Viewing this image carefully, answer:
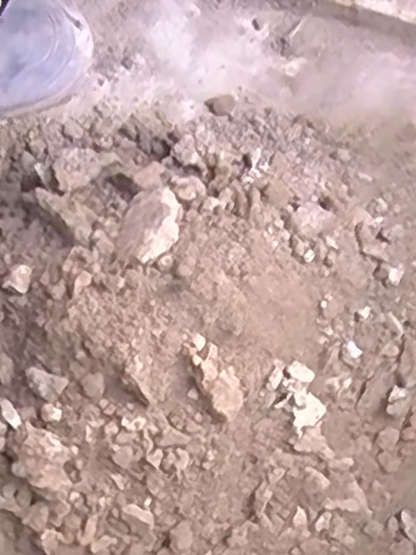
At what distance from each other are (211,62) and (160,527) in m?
0.38

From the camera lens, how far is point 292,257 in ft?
1.59

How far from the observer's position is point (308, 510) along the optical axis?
0.49m

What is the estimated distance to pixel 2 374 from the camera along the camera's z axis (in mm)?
471

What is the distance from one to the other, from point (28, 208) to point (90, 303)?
0.13 metres

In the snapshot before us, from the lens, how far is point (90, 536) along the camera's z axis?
480mm

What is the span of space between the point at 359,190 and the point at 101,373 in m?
0.24

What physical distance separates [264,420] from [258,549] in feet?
0.31

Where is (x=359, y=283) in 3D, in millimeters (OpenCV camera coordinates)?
(110, 5, 511)

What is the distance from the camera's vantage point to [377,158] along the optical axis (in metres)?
0.58

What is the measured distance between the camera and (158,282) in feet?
1.50

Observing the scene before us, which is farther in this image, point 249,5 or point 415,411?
point 249,5

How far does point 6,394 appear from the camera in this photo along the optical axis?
46.8 cm

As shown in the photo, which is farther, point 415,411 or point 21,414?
point 415,411

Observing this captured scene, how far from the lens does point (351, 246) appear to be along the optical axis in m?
0.51

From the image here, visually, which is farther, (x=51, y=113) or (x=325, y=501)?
(x=51, y=113)

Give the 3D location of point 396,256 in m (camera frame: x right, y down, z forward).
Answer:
(0.143, -0.016, 0.529)

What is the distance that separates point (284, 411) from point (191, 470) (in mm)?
75

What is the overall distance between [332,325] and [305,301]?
31 millimetres

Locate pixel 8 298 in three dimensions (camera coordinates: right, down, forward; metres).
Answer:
(-0.133, 0.014, 0.487)

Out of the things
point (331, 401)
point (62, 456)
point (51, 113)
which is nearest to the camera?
point (62, 456)

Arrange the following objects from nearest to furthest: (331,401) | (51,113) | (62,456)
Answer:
(62,456) < (331,401) < (51,113)

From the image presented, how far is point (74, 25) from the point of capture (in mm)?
584
